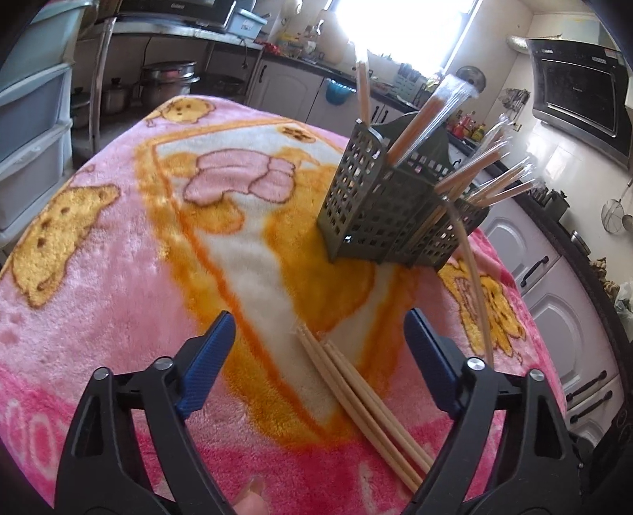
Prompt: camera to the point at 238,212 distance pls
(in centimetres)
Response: 23.8 centimetres.

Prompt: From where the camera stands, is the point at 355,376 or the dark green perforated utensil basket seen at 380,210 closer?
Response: The point at 355,376.

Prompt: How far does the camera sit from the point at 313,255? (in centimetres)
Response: 23.5 centimetres.

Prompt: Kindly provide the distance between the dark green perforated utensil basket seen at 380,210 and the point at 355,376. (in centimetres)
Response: 14.0 centimetres.

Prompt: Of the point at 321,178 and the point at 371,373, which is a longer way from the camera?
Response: The point at 321,178.

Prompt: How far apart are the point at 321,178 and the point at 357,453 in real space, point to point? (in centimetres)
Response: 35.0 centimetres.

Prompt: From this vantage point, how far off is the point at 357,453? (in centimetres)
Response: 11.7 centimetres.

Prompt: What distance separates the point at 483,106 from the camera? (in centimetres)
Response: 149.6 centimetres.

